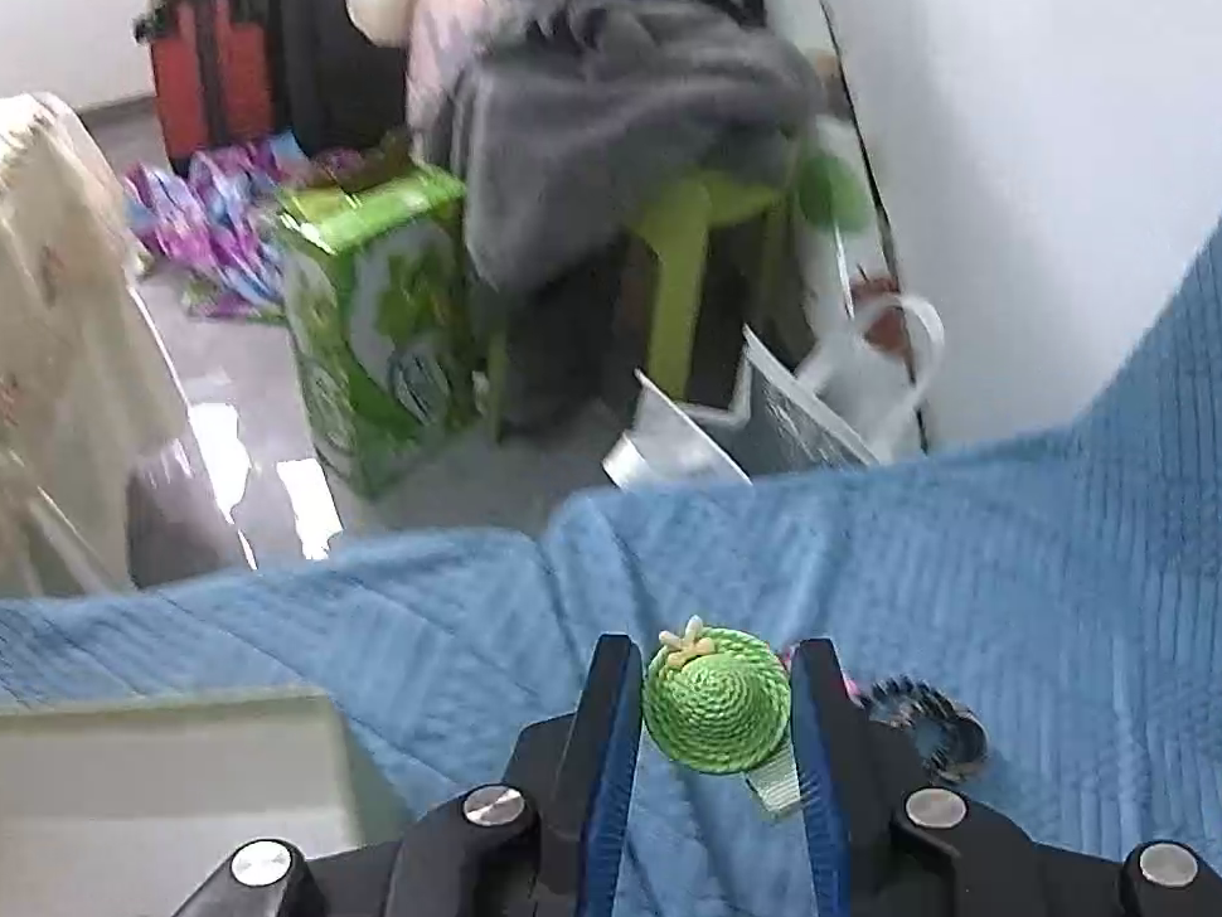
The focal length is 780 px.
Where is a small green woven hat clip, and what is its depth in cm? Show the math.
Pixel: (714, 712)
Edge pixels: (696, 771), (739, 630)
Size in pixels = √((739 - 696)² + (771 - 630)²) = 147 px
Actual size ≈ 2.5 cm
Depth = focal length · actual size / size in pixels = 780 · 2.5 / 147 = 13.3 cm
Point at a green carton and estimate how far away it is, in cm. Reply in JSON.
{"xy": [378, 319], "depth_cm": 74.9}
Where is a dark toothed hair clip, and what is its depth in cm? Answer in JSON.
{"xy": [932, 722], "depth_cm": 34.0}
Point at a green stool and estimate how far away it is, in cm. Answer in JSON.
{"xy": [675, 295], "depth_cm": 71.6}
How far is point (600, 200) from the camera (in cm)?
62.6
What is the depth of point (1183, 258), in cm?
49.4
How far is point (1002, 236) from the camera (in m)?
0.67
